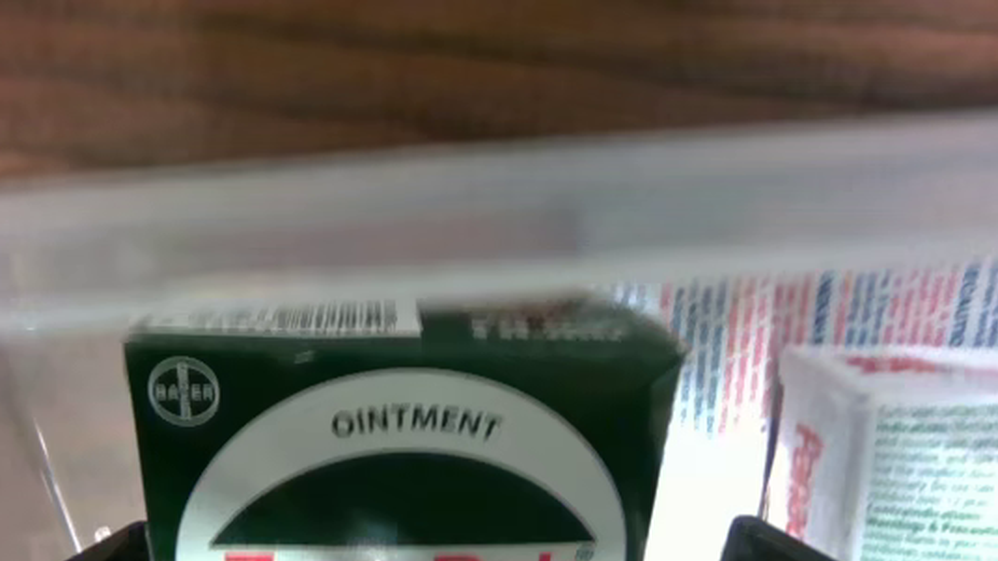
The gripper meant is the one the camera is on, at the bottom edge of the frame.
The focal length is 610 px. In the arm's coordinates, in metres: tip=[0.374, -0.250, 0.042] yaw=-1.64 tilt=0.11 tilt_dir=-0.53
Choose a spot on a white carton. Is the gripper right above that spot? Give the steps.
White carton: at (898, 468)
Where the gripper would land: (425, 551)
Gap right in the picture ≈ 0.067 m
Gap up in the picture ≈ 0.019 m
Picture right, in the arm's axes = (cos(yaw), sin(yaw)) = (cos(-1.64), sin(-1.64)) = (-0.069, -0.998)
Picture up, in the arm's axes = (-sin(yaw), cos(yaw)) = (0.998, -0.069)
Move = gap right × picture right + gap up × picture up = 0.067 × (-0.069, -0.998) + 0.019 × (0.998, -0.069) = (0.014, -0.068) m
New position = tip + move = (0.374, -0.250) + (0.014, -0.068) = (0.388, -0.318) m
Distance to move = √(0.014² + (-0.068)²) = 0.069 m
Lined up (within 0.02 m)? 0.069 ≥ 0.02, so no
